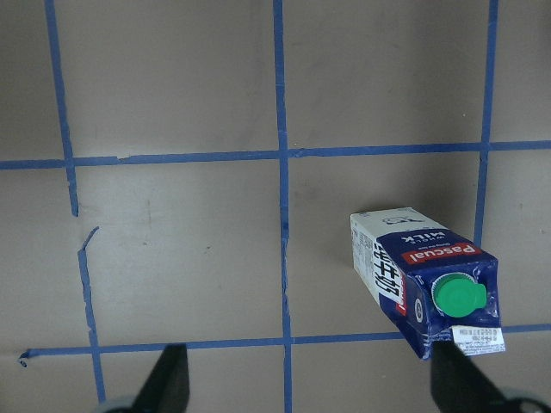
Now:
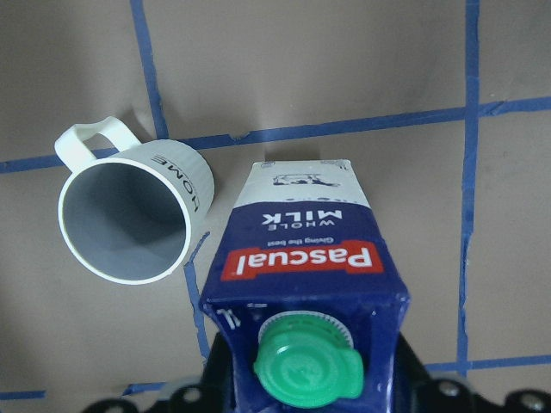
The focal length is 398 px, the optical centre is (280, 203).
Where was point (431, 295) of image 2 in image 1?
[262, 283]
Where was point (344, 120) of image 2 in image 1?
[197, 152]
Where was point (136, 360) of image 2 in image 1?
[34, 328]
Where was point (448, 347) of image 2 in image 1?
[275, 325]
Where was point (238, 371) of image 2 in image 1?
on the gripper
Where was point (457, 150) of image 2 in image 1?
[275, 179]
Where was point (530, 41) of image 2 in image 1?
[318, 111]
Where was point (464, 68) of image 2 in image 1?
[276, 125]
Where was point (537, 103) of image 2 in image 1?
[325, 151]
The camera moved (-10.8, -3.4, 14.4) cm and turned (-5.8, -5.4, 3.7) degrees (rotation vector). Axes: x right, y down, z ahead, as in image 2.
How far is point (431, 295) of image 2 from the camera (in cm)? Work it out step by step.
Same point in image 1: (262, 283)
Lens distortion: small
With the camera's turn undone = (262, 283) rotated by (5.8, 5.4, -3.7) degrees = (303, 242)
Disparity in x = 303 - 431 = -128 px
Pixels from centre = 303 - 280 = 23 px
Depth = (focal length · move right - pixels from centre · move ahead) / disparity = (398 · (-10.8) - 23 · 14.4) / (-128) = (-4298.4 - 331.2) / (-128) = -4629.6 / (-128) = 36.2 cm
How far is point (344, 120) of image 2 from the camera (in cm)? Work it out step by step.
Same point in image 1: (197, 152)
Lens distortion: small
With the camera's turn undone = (197, 152) rotated by (5.8, 5.4, -3.7) degrees = (230, 116)
Disparity in x = 230 - 344 = -114 px
Pixels from centre = 230 - 280 = -50 px
Depth = (focal length · move right - pixels from centre · move ahead) / disparity = (398 · (-10.8) - (-50) · 14.4) / (-114) = (-4298.4 - (-720)) / (-114) = -3578.4 / (-114) = 31.4 cm
